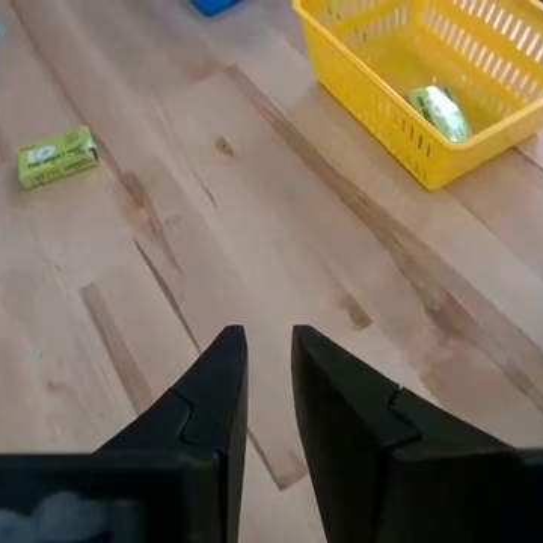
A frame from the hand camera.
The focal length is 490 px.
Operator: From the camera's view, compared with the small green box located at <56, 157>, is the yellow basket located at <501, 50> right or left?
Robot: right
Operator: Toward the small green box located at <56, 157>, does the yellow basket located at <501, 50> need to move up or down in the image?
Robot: down
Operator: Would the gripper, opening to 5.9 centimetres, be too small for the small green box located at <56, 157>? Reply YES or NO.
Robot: NO
